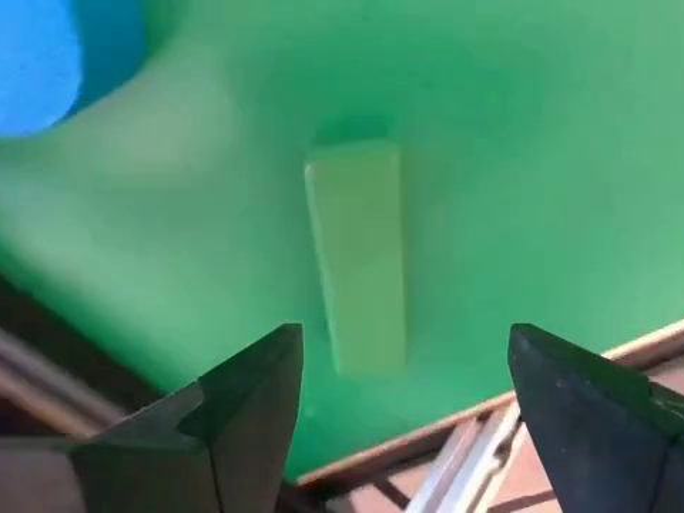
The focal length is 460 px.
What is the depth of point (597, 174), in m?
0.13
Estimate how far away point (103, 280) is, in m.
0.15
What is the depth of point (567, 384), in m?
0.08
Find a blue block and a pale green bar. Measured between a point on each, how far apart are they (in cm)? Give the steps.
Blue block: at (29, 60), depth ≈ 8.5 cm
Pale green bar: at (358, 255), depth ≈ 14.0 cm
Gap in the image plane ≈ 7.0 cm
Depth gap = 14.0 − 8.5 = 5.5 cm
Distance = √(gap in the image plane² + depth gap²) = √(7.0² + 5.5²) = 8.9 cm
